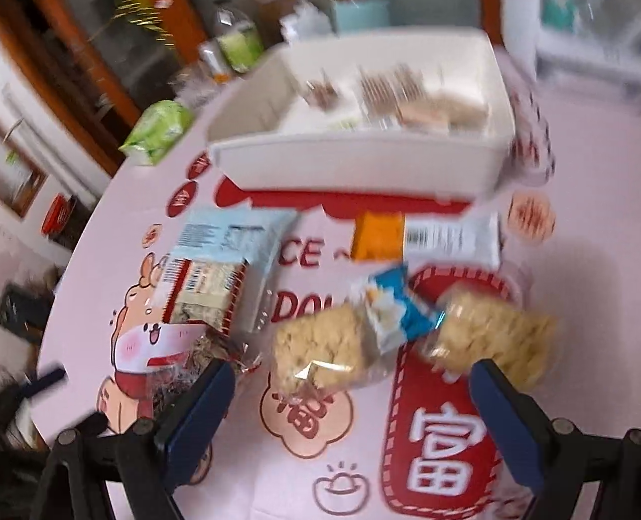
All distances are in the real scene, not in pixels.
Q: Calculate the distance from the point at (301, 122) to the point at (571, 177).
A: Straight line: 13.9 inches.
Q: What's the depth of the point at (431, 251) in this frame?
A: The camera is 9.4 inches from the point at (431, 251).
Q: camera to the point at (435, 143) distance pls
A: Maybe 8.4 inches.
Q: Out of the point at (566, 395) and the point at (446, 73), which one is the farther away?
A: I think the point at (446, 73).
